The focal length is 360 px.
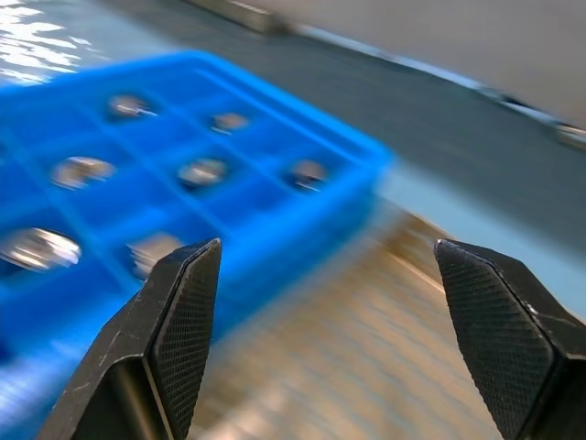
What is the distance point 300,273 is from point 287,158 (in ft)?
0.308

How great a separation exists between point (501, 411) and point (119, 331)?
0.076 metres

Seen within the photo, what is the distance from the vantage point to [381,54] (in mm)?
561

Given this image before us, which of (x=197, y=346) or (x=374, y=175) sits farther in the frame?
(x=374, y=175)

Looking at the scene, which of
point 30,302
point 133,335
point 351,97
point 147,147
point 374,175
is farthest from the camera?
point 351,97

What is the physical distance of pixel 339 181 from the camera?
0.213 metres

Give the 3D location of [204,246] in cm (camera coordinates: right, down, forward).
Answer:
(-2.2, 0.6, 9.2)

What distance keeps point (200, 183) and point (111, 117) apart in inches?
4.47

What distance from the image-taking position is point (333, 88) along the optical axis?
46.3cm

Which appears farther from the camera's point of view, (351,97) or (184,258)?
(351,97)

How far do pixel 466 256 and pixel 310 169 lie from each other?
179 millimetres

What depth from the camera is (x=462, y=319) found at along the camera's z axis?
89mm

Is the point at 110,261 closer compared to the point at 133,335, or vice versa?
the point at 133,335

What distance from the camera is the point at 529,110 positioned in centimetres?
46.9

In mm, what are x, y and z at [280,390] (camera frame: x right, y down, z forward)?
(-4, 82, 176)

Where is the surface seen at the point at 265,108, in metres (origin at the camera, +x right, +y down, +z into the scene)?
(-0.020, -0.093, 0.297)

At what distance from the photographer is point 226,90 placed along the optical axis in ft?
1.044

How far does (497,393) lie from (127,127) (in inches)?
10.90

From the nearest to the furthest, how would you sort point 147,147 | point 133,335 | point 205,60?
1. point 133,335
2. point 147,147
3. point 205,60

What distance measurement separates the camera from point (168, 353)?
64 mm

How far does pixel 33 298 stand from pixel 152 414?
14.1 centimetres

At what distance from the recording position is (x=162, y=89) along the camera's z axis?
31.7 cm

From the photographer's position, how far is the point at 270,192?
237mm
